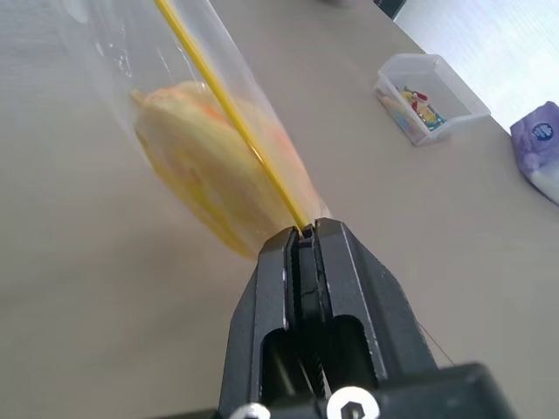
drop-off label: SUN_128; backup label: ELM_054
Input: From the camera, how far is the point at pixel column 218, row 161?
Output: 4.1 in
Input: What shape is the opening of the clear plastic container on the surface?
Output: Roughly rectangular
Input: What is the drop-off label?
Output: The drop-off label is SUN_128.
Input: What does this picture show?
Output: A dark gripper holds a clear plastic bag by its yellow strip, with something pale and orange-yellow inside, above a grey surface with a clear plastic container and a purple and white package.
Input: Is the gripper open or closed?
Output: Closed
